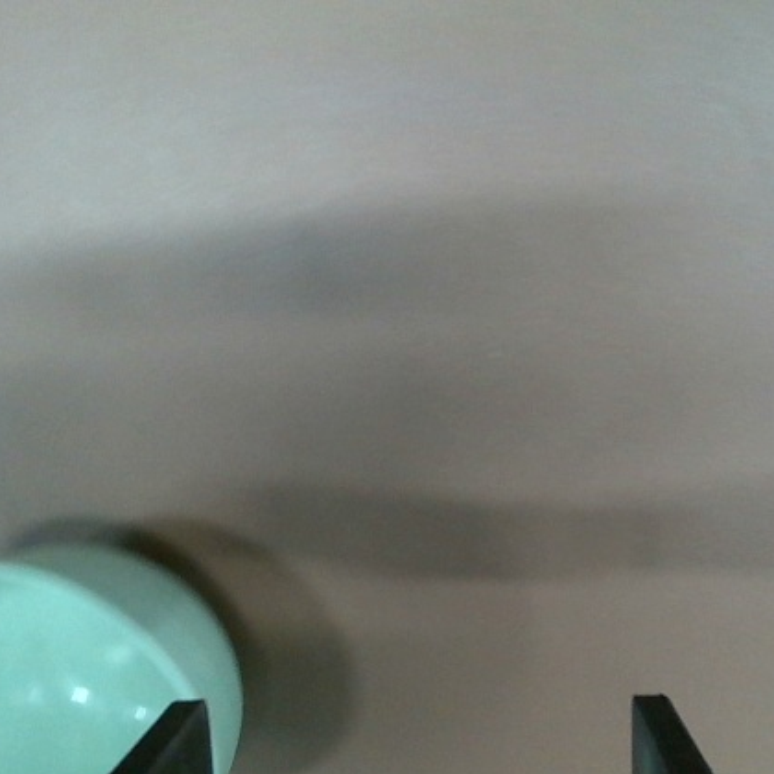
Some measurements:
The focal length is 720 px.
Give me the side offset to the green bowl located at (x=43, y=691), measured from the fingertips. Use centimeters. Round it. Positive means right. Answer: -16
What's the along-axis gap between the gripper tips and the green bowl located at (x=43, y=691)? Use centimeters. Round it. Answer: 12
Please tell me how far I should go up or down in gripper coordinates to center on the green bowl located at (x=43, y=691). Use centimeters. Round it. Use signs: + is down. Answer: 6
